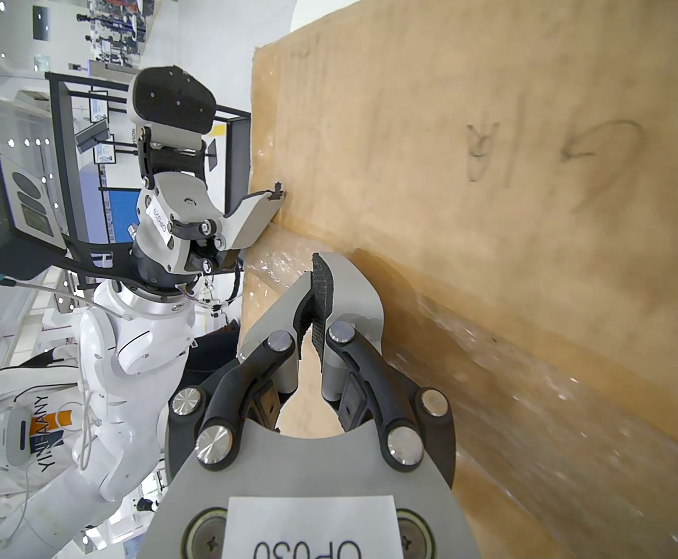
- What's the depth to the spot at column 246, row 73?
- About 5.9 ft.
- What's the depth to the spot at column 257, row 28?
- About 5.2 ft.
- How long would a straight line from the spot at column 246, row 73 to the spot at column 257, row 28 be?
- About 1.0 ft.
